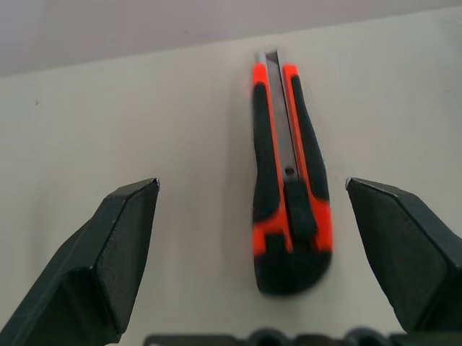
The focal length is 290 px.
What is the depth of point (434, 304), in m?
0.062
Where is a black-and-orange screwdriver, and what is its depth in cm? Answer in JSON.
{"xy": [292, 223], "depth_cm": 13.1}
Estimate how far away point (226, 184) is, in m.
0.153
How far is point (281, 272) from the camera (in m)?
0.125
